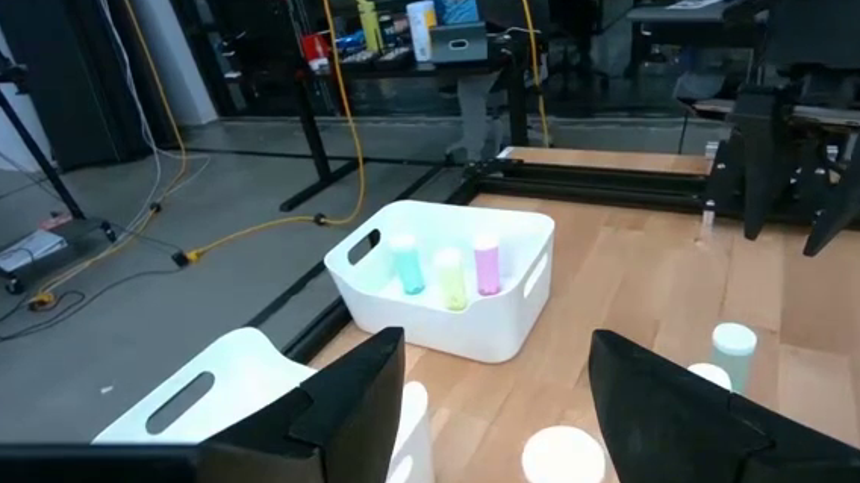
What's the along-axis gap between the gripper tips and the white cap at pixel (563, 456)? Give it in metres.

0.129 metres.

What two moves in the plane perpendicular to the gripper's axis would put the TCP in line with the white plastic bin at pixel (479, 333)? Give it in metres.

0.009 metres right; 0.140 metres down.

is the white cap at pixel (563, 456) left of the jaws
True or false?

False.

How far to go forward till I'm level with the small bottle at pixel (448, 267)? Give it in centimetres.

35.3 centimetres.

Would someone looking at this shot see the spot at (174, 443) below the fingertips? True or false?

True.

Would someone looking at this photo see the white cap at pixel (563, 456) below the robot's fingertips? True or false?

True.

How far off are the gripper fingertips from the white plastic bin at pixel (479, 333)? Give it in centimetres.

31.5 centimetres.

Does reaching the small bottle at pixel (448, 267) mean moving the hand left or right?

Left.

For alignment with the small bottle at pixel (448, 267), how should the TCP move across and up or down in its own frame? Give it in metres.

0.018 metres left; 0.105 metres down.

